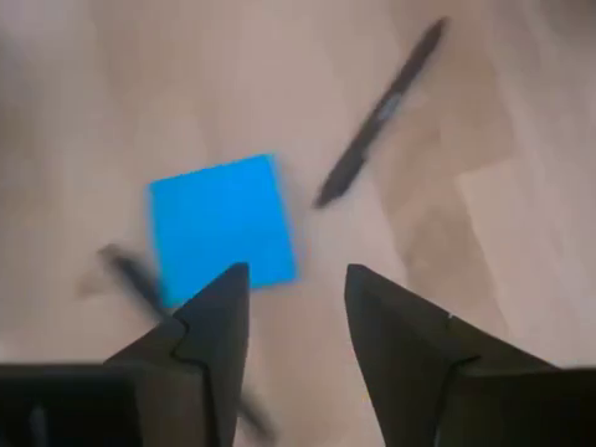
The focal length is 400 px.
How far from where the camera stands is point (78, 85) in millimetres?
248

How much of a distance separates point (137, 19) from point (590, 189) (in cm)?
30.9

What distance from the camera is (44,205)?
0.764 ft

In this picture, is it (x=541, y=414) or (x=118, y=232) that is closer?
(x=541, y=414)

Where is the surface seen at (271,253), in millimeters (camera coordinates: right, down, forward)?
(-16, 18, 233)

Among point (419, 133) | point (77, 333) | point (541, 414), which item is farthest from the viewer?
point (419, 133)

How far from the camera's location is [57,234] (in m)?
0.231

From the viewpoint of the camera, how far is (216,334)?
68mm

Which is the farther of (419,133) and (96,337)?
(419,133)

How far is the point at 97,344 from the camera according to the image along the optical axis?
22.2 centimetres

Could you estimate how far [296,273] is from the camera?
0.238 metres

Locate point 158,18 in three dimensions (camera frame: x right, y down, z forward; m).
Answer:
(-0.094, -0.138, 0.260)

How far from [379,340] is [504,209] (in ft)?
0.671

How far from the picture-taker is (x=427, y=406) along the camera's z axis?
0.216ft

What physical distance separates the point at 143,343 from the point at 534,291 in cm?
24.8

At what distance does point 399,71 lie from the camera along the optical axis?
26.5 centimetres

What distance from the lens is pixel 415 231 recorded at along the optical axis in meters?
0.249

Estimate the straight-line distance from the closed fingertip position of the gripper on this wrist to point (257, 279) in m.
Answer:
0.124

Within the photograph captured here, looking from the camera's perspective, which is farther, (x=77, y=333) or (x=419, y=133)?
(x=419, y=133)

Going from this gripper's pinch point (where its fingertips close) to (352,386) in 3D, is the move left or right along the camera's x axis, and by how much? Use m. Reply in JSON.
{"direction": "right", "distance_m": 0.030}

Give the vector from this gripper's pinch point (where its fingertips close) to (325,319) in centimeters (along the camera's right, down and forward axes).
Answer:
(1.5, 3.7, 12.6)

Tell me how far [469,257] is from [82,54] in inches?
10.94

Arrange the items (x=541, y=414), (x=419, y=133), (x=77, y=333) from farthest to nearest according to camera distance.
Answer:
(x=419, y=133) > (x=77, y=333) > (x=541, y=414)

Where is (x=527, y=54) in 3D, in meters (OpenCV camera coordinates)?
(0.148, -0.110, 0.273)

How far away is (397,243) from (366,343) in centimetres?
16.1

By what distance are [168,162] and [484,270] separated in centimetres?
20.2

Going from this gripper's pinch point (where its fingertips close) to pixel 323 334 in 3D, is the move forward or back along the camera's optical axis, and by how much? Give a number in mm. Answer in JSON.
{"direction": "forward", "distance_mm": 125}
